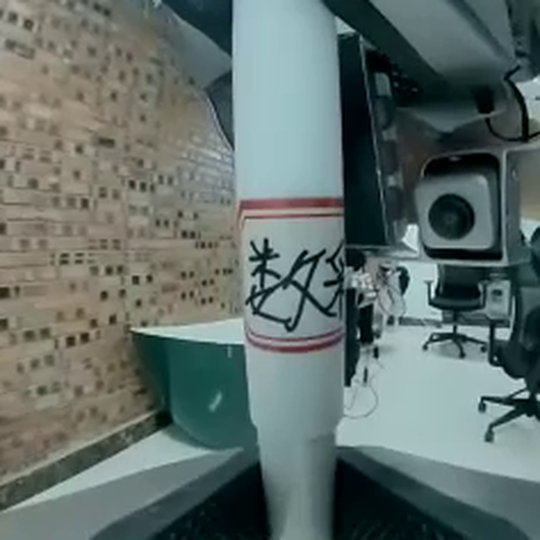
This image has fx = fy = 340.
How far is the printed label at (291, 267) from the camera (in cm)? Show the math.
True size: about 3.5 cm
Opposite edges: (291, 199), (291, 352)
Apparent size = 352 - 199 = 153 px
Depth = focal length * true size / apparent size = 340 * 3.5 / 153 = 7.8 cm
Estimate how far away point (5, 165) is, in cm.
104.8
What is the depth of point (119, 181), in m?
1.551
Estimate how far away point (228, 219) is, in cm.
237.6
